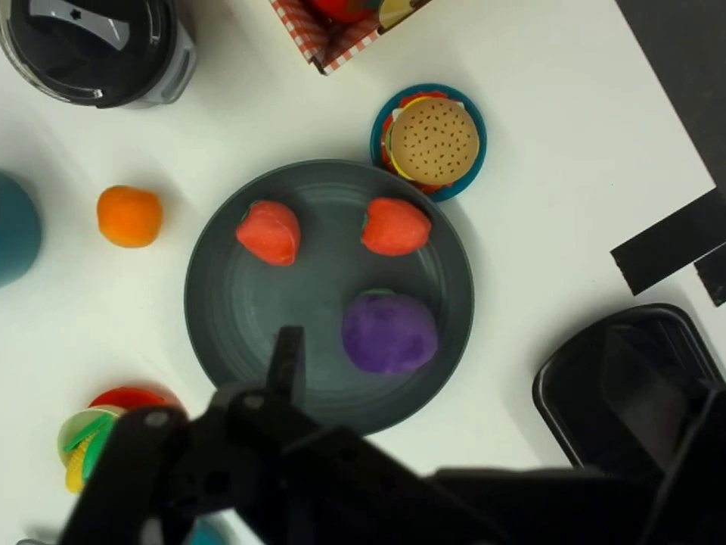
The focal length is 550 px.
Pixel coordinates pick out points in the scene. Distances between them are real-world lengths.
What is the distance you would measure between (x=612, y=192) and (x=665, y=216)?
0.055m

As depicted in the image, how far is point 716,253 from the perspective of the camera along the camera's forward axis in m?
0.523

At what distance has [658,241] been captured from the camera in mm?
518

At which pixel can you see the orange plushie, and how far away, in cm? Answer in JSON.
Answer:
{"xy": [129, 216], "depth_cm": 44.6}

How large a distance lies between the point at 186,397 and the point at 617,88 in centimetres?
48.4

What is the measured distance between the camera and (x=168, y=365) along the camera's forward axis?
0.527 meters

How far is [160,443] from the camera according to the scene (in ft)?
0.327

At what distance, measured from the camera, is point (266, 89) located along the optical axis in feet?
1.551

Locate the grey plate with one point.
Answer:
[319, 412]

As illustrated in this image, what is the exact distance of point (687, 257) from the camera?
20.58 inches

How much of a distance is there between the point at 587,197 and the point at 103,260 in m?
0.443

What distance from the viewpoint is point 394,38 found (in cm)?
46.8

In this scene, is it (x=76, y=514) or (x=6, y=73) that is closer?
(x=76, y=514)

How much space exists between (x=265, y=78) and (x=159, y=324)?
24.5 cm

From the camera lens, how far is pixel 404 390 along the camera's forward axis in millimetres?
520

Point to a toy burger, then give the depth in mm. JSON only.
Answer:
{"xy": [433, 141], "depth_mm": 428}

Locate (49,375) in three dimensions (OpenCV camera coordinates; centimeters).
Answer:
(-30.1, 9.9, 52.3)

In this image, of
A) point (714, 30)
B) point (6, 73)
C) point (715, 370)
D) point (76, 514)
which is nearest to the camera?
point (76, 514)

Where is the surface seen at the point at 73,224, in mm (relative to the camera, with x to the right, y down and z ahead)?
(-261, -43, 491)

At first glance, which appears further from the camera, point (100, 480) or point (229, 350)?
point (229, 350)
